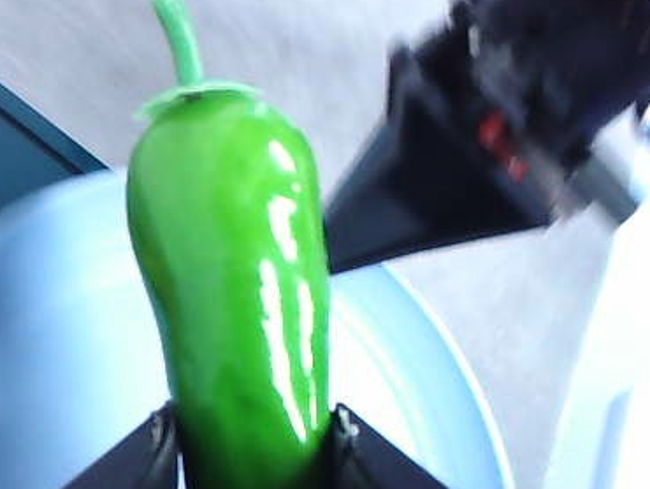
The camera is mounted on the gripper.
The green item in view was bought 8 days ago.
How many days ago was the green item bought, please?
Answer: 8 days ago
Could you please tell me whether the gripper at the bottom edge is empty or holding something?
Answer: It appears to be holding something between its two fingers.
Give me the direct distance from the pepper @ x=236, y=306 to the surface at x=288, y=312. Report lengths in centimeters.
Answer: 0.8 centimetres
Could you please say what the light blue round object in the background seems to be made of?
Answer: It seems to be made of smooth plastic or a similar material, though the blur makes it hard to be certain.
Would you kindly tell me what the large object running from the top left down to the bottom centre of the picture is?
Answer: It is a green pepper with its stem, possibly a toy one.
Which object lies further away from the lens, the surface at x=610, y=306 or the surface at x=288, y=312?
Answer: The surface at x=610, y=306
